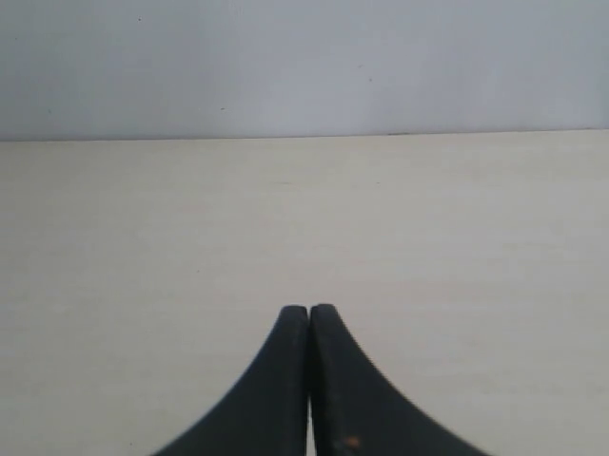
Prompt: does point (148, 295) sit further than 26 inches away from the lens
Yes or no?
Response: No

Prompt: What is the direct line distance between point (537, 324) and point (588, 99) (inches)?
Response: 16.8 inches

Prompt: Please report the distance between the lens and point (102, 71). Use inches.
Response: 25.6 inches

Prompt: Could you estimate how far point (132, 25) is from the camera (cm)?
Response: 61.3 centimeters

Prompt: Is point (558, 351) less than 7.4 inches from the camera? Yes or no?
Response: No

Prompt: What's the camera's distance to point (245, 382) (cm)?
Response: 8.2 centimeters

